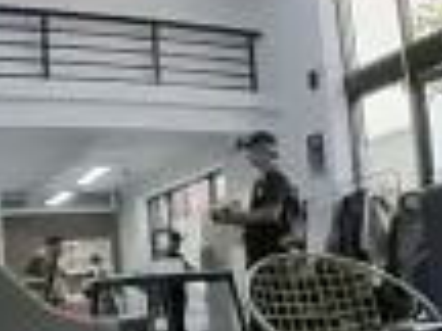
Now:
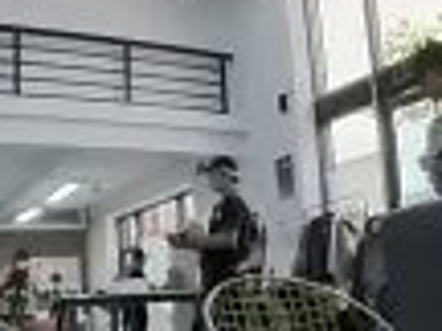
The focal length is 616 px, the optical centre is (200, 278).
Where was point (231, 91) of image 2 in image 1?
[260, 69]
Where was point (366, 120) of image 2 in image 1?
[397, 95]
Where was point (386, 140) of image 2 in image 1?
[418, 116]
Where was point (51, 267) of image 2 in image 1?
[86, 249]
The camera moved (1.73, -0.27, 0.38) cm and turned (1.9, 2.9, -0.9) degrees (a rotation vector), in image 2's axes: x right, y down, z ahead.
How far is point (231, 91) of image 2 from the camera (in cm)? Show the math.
Match in image 1: (260, 69)
Lens distortion: too large to triangulate
Depth by eye ≈ 695.1 cm
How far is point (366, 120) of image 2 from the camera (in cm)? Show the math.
Match in image 1: (397, 95)
Lens distortion: too large to triangulate
Depth by eye ≈ 559.1 cm
